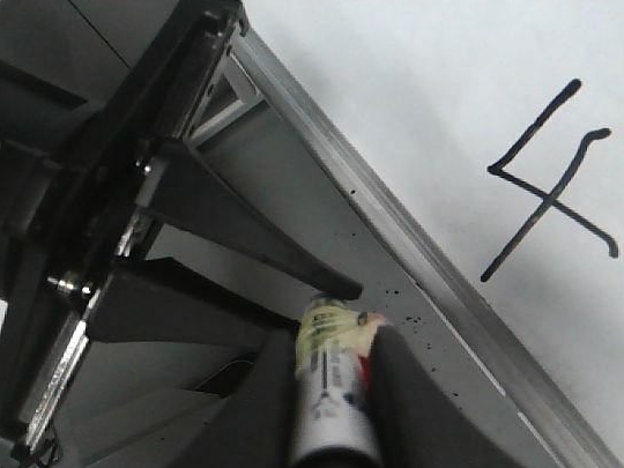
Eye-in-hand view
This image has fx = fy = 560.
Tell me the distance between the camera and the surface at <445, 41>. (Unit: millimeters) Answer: 223
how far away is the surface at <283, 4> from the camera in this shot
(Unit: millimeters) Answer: 288
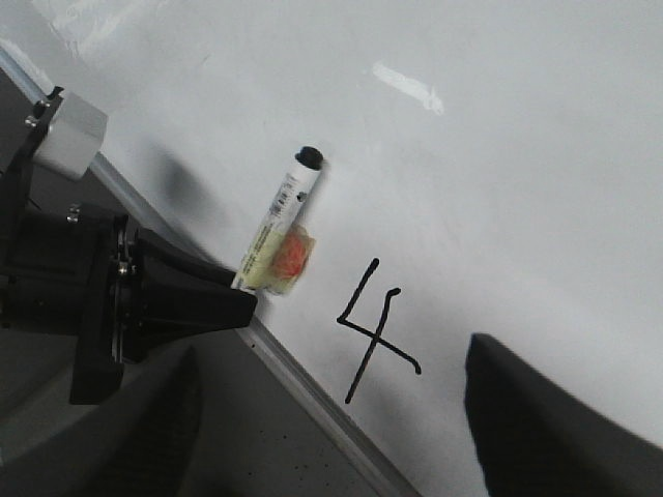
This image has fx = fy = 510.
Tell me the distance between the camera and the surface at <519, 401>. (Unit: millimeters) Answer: 87
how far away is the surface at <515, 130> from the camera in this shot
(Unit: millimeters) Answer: 218
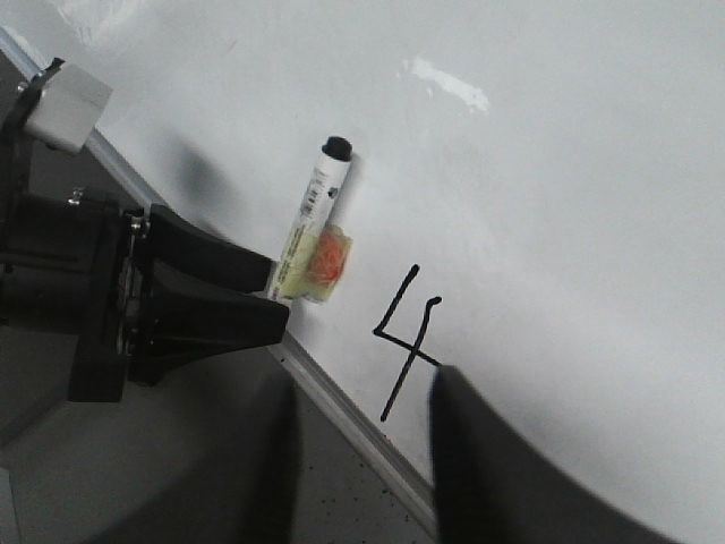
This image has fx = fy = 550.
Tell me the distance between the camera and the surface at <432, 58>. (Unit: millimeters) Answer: 257
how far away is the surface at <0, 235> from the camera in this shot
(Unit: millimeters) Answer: 225
